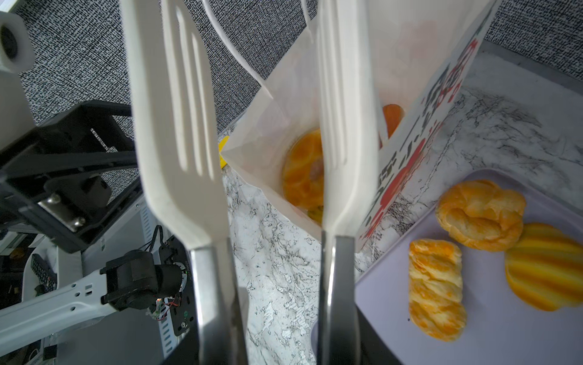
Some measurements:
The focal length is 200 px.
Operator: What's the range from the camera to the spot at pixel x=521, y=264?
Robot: around 243 mm
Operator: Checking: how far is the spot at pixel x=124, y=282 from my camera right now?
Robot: around 358 mm
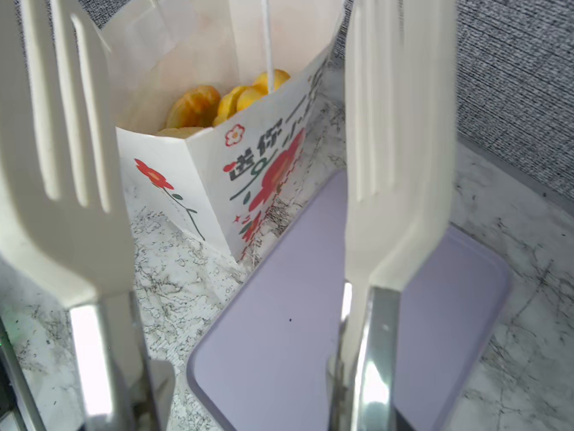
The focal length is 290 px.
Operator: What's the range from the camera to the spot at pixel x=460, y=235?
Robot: around 443 mm
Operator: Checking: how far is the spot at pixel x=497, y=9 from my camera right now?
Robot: around 386 mm
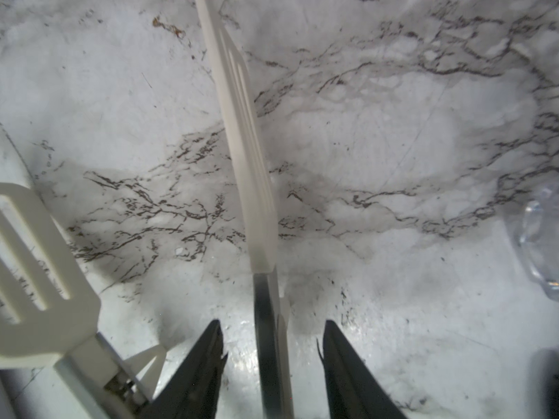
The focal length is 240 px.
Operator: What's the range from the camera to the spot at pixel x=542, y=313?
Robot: around 119 mm
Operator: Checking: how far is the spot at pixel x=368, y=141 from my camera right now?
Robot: around 119 mm
